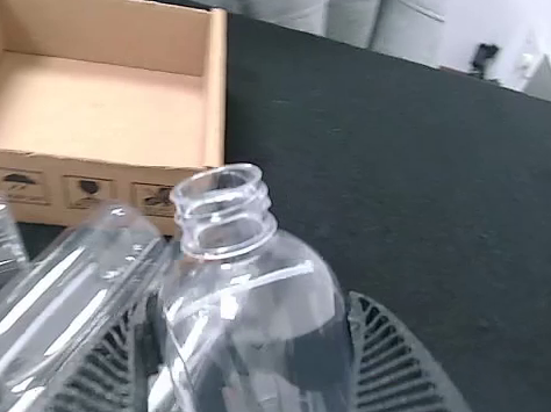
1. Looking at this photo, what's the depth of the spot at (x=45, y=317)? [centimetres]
19.4 centimeters
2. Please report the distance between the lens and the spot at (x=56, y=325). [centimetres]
19.5 centimeters
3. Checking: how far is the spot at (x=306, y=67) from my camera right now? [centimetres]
39.2 centimeters
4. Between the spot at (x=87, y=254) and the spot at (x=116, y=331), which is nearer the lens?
the spot at (x=116, y=331)
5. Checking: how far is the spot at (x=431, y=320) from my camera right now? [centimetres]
26.2 centimeters
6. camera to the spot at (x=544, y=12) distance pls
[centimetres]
121.7 centimeters
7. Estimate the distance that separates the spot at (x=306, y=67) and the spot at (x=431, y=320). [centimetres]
21.3 centimeters
